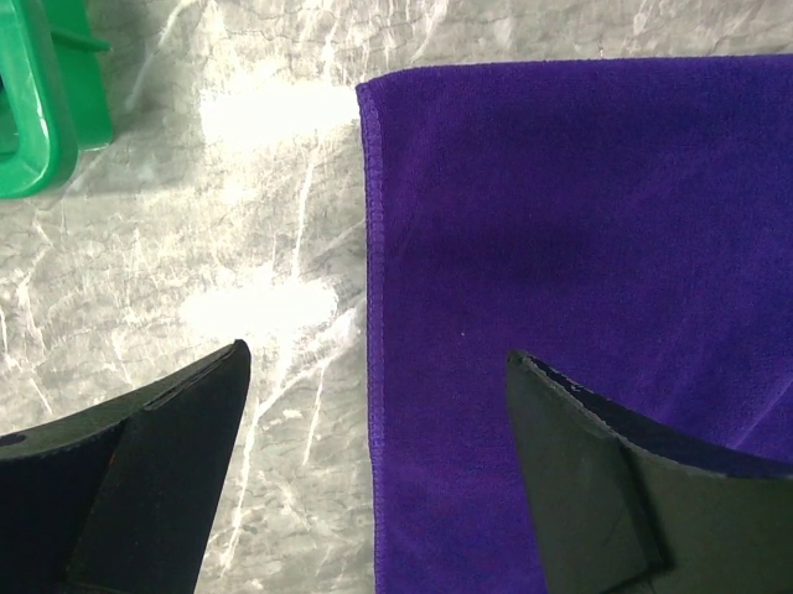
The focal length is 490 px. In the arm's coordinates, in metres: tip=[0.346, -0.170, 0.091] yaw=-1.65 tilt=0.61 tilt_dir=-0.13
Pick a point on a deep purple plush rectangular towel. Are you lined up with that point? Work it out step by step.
Deep purple plush rectangular towel: pixel (587, 215)
Going straight down, the gripper lands at: (377, 295)
Error right in the picture ≈ 0.090 m
Error up in the picture ≈ 0.037 m
Picture right, in the arm's axes = (cos(yaw), sin(yaw)) = (cos(-1.65), sin(-1.65)) = (-0.079, -0.997)
Picture up, in the arm's axes = (-sin(yaw), cos(yaw)) = (0.997, -0.079)
Move = error right · picture right + error up · picture up = 0.090 · (-0.079, -0.997) + 0.037 · (0.997, -0.079) = (0.030, -0.093) m
Target = tip + move = (0.346, -0.170) + (0.030, -0.093) = (0.376, -0.263) m
Length of the move = √(0.030² + (-0.093)²) = 0.098 m
Lined up (within 0.02 m)? 0.098 ≥ 0.02, so no
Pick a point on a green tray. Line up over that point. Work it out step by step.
Green tray: pixel (53, 102)
Going straight down, the gripper lands at: (377, 295)
Error right in the picture ≈ -0.097 m
Error up in the picture ≈ 0.075 m
Picture right, in the arm's axes = (cos(yaw), sin(yaw)) = (cos(-1.65), sin(-1.65)) = (-0.079, -0.997)
Picture up, in the arm's axes = (-sin(yaw), cos(yaw)) = (0.997, -0.079)
Move = error right · picture right + error up · picture up = -0.097 · (-0.079, -0.997) + 0.075 · (0.997, -0.079) = (0.082, 0.091) m
Target = tip + move = (0.346, -0.170) + (0.082, 0.091) = (0.428, -0.079) m
Length of the move = √(0.082² + 0.091²) = 0.122 m
Lined up to begin with (within 0.02 m)? 0.122 ≥ 0.02, so no
